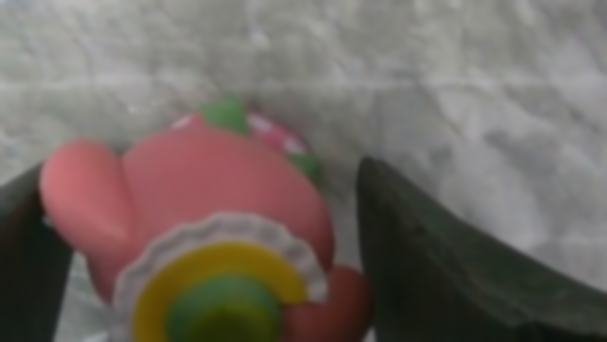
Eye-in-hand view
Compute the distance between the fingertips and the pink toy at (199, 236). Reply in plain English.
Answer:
From the fingertips, the distance to the pink toy at (199, 236) comes to 4.4 centimetres.
